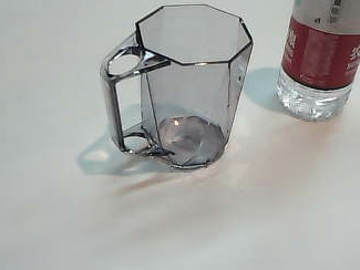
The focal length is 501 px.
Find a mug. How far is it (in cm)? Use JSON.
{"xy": [186, 85], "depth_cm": 33.0}
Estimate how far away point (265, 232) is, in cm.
34.9
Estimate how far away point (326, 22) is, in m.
0.388
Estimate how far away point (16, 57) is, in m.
0.485
